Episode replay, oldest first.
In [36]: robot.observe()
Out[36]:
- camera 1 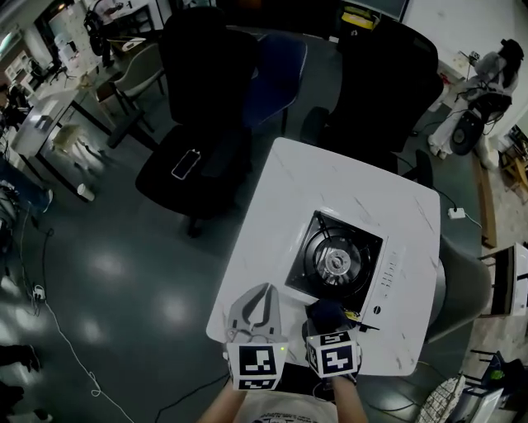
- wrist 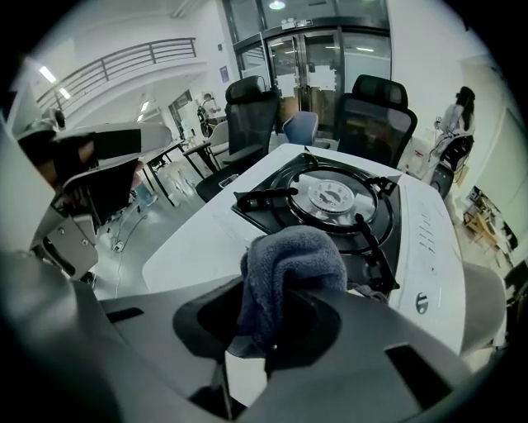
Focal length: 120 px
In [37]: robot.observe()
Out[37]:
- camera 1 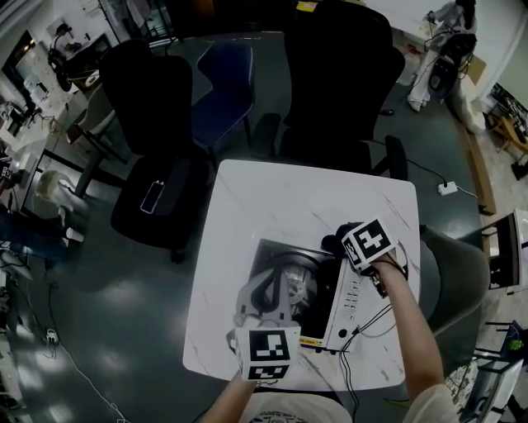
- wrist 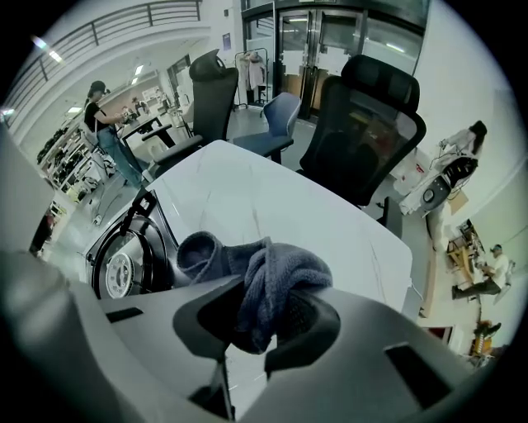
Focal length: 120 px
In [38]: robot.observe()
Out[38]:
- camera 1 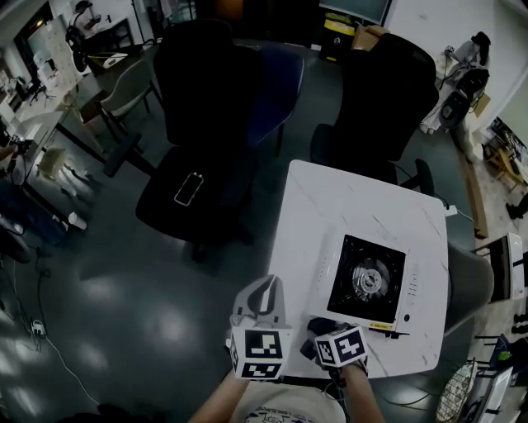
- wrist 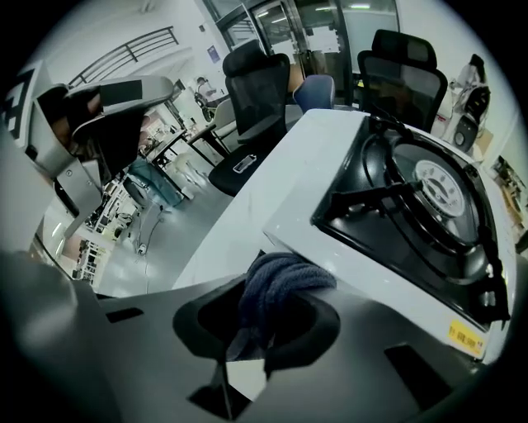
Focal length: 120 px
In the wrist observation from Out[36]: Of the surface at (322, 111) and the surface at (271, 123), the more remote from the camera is the surface at (322, 111).
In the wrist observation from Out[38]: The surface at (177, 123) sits 424.9 cm from the camera.
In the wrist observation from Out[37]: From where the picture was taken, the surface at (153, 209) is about 15.4 cm away.
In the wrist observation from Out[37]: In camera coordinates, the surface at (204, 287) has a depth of 7.4 cm.
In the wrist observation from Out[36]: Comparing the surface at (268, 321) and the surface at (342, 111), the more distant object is the surface at (342, 111).
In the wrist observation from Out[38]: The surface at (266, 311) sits 6.8 cm from the camera.
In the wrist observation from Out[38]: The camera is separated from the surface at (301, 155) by 24.7 cm.
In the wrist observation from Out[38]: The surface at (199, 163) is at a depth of 222.6 cm.
